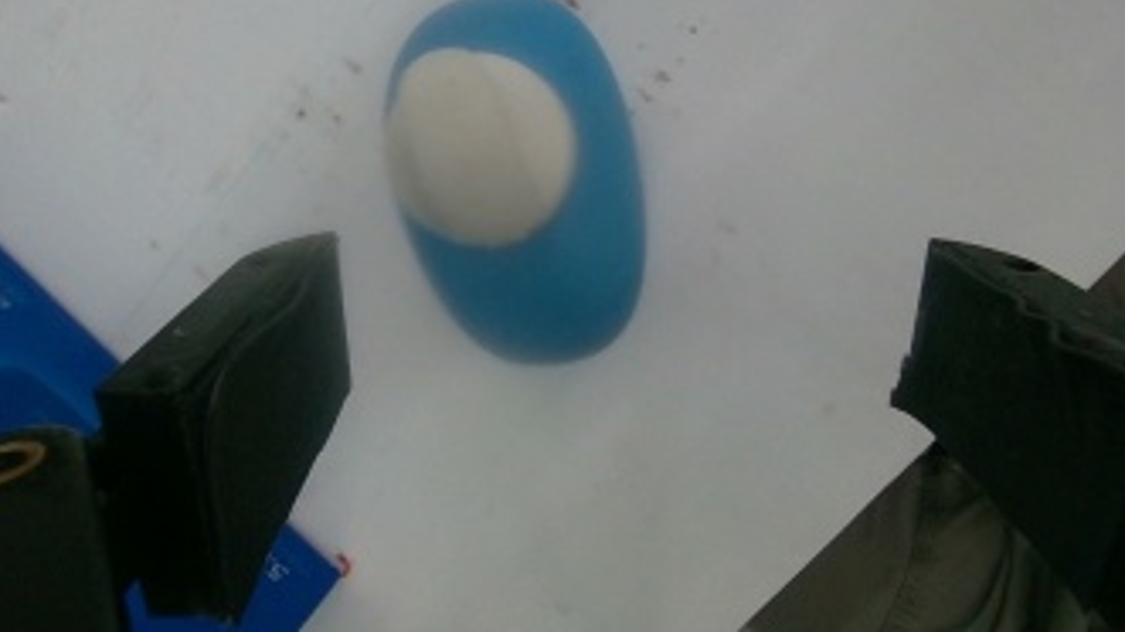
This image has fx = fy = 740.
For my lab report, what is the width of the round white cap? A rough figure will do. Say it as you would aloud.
three centimetres
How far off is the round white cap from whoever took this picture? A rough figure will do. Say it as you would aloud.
twelve centimetres
